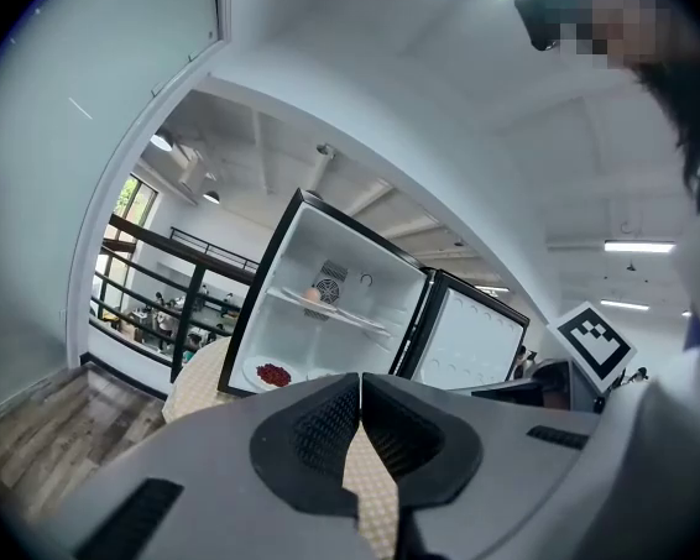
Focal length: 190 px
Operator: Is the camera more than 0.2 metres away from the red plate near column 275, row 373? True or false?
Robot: true
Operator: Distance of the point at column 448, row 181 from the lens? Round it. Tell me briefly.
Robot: 1.5 metres, roughly.
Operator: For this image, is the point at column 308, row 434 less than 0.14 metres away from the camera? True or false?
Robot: true
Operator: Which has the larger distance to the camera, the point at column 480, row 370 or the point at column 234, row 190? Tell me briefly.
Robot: Probably the point at column 234, row 190.
